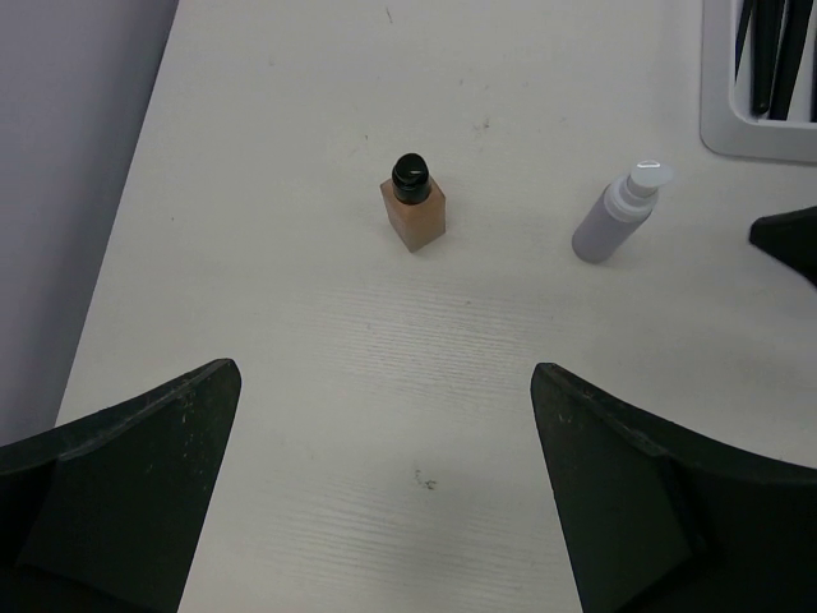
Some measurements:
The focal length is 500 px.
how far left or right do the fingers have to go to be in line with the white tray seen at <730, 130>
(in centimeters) About 23cm to the right.
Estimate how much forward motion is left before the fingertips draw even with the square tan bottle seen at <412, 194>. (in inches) 6in or so.
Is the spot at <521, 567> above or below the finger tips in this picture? In the picture, the spot at <521, 567> is below the finger tips.
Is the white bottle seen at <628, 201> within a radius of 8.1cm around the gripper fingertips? no
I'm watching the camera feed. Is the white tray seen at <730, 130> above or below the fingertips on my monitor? In the picture, the white tray seen at <730, 130> is above the fingertips.
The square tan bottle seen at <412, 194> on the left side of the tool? no
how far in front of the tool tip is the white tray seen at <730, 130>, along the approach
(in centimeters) Around 24cm forward.
